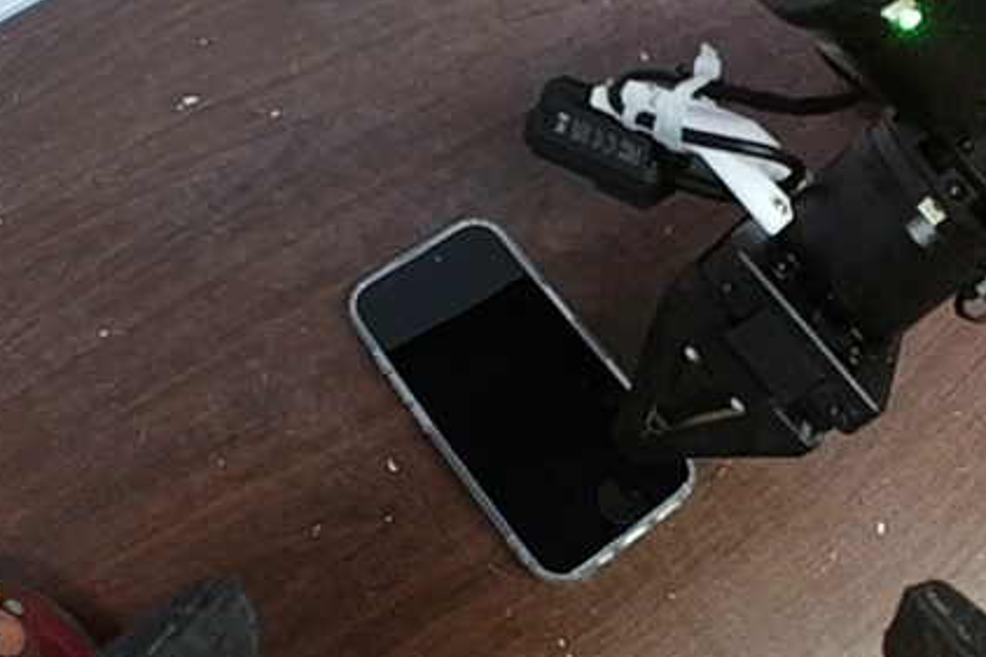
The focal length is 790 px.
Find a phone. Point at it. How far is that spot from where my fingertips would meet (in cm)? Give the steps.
Where the fingertips would meet: pixel (573, 636), depth ≈ 9.3 cm
Phone: pixel (489, 358), depth ≈ 31.1 cm
Ahead = object depth − fingertip depth = 31.1 − 9.3 = 21.8 cm
Right of the fingertips ≈ -3.1 cm
Down from the fingertips ≈ -0.1 cm
Straight-line distance = √(ahead² + right² + down²) = √(21.8² + (-3.1)² + (-0.1)²) = 22.0 cm
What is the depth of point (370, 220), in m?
0.356
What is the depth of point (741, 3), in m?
0.452
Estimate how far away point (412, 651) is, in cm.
25.3
